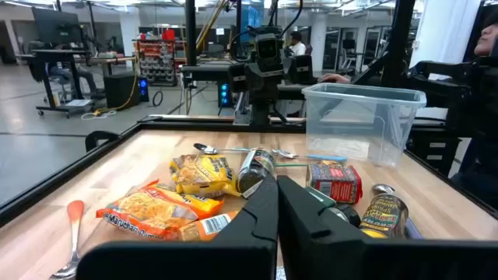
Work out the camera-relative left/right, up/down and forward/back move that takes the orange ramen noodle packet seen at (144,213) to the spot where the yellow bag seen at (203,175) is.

Right: 6.3 centimeters / up: 4.0 centimeters / forward: 8.2 centimeters

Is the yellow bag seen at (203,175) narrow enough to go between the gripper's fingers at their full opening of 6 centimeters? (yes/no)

No

